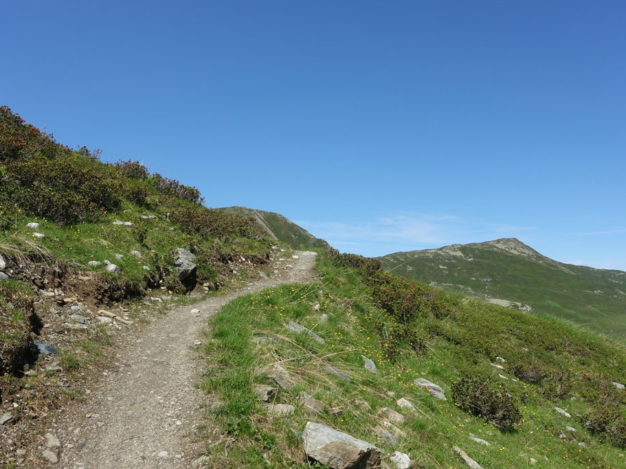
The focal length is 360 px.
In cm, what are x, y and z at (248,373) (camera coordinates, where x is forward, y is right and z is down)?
(770, -139, 300)

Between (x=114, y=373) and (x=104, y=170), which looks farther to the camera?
(x=104, y=170)

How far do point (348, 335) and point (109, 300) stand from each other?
7.92 metres

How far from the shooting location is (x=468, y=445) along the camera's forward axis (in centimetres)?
829

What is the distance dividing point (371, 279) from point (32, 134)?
2088 centimetres

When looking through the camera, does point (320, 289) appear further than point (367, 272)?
No

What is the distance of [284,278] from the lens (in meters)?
19.8

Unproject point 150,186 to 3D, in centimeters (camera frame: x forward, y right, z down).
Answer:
(2442, -1105, -324)

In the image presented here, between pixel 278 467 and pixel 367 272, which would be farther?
pixel 367 272

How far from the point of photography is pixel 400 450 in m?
6.65

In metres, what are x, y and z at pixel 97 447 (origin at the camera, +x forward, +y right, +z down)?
(5.57, -3.34, 3.30)

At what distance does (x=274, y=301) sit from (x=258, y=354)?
425 cm

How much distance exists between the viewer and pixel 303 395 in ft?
23.7

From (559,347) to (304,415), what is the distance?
731 inches

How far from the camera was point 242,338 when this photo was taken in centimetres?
963

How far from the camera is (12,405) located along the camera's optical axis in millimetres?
5708

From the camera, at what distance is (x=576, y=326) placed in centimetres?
2275

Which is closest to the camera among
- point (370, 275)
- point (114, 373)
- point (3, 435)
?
point (3, 435)

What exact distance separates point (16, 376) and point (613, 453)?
1597cm

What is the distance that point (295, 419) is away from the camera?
6.54m

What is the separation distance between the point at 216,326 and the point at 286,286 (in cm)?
510

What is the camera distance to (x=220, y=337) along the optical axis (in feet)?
32.0

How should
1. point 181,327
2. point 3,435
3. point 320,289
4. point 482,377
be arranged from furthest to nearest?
point 320,289
point 482,377
point 181,327
point 3,435
